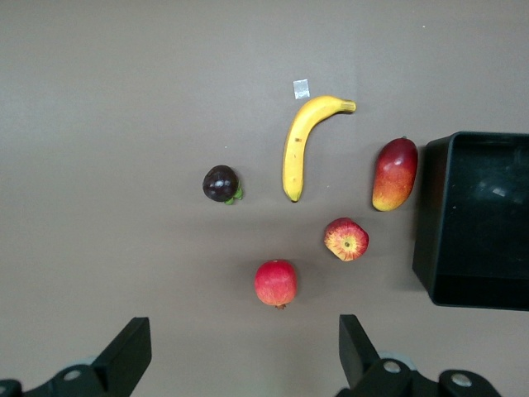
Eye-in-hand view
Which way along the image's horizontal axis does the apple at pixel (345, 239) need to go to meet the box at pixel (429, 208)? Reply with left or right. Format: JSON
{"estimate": "right"}
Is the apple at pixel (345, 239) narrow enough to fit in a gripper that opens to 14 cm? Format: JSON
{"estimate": true}
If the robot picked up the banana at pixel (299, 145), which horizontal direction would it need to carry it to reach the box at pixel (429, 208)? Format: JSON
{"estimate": "right"}
